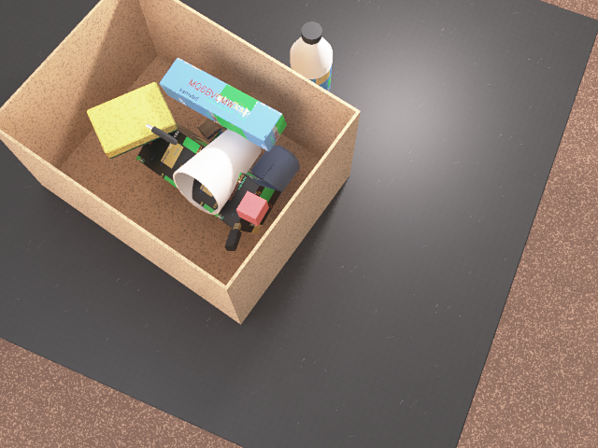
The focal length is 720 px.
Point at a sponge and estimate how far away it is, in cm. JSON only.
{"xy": [131, 119], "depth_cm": 103.1}
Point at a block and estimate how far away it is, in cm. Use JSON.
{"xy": [208, 128], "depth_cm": 113.3}
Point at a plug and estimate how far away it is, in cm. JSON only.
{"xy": [234, 238], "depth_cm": 98.6}
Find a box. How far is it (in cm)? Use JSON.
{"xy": [223, 104], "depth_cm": 100.3}
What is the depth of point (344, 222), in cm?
114.4
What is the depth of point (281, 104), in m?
1.091
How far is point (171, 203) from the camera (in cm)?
115.2
